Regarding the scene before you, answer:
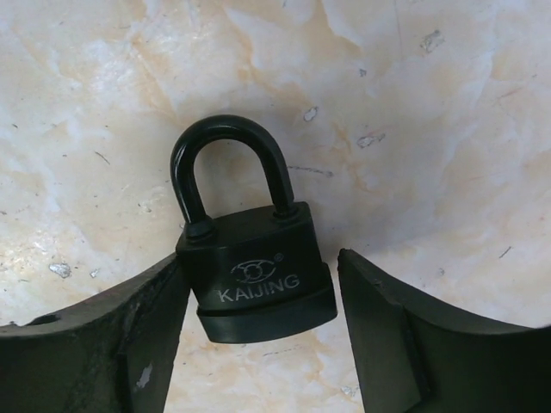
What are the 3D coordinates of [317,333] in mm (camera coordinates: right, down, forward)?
(22, 66, 178)

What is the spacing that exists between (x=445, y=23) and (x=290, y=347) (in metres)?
0.16

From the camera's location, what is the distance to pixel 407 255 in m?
0.16

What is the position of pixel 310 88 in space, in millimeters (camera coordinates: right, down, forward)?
(12, -43, 119)

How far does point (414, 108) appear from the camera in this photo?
0.12 m

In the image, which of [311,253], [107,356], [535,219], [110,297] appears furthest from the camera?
[535,219]

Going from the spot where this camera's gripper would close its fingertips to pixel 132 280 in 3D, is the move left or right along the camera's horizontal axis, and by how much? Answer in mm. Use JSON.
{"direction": "left", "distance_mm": 40}

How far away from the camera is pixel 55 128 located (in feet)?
0.40

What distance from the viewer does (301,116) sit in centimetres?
12.3

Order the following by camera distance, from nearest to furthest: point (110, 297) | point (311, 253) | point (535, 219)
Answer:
point (110, 297) → point (311, 253) → point (535, 219)

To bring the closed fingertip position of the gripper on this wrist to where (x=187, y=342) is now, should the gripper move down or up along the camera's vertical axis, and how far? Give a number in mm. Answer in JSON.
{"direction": "down", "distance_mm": 50}

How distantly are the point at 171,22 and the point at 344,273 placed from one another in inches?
4.15

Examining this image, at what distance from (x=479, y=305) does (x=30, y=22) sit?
22.4 cm

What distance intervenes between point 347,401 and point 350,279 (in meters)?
0.13

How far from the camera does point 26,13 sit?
0.10 metres

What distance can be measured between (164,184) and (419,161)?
102mm

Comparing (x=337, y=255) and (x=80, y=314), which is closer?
(x=80, y=314)

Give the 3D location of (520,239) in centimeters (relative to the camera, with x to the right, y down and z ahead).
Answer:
(11.3, 1.4, 15.4)

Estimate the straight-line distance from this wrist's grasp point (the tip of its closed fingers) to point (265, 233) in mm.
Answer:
32

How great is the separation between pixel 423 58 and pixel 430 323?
9.1 cm

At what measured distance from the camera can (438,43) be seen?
0.11 meters

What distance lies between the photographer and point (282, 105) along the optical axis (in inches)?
4.77

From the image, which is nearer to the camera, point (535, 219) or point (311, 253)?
point (311, 253)

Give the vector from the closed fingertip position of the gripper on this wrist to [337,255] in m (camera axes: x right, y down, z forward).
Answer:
(0.032, 0.001, 0.005)

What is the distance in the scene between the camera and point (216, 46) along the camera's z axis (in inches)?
4.37

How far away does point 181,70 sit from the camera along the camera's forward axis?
11.4cm

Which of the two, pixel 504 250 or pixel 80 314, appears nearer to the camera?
pixel 80 314
